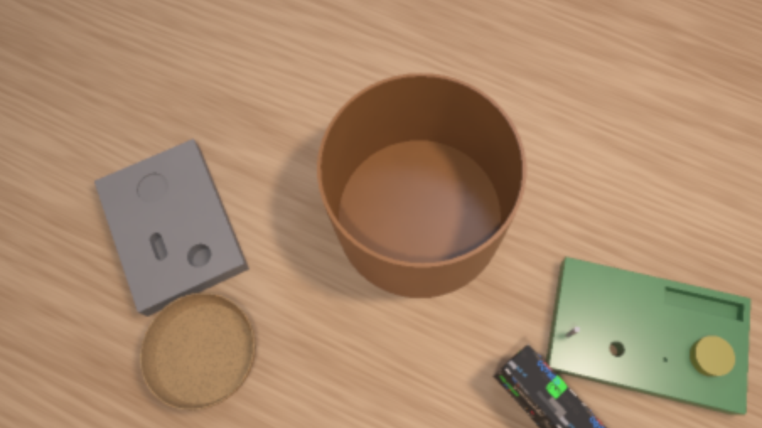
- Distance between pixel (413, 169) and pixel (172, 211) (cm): 28.9
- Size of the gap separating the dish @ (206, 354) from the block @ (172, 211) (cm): 0.7
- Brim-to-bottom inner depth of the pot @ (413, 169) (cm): 15.7
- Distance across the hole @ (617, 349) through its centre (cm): 1.7
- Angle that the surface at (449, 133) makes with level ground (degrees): 89
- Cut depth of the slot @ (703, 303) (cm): 1.6
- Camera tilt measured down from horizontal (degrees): 72
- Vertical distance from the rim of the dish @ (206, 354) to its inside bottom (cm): 2.6
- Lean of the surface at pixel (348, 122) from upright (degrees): 1
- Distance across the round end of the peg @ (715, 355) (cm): 4.0
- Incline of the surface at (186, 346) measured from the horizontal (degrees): 0
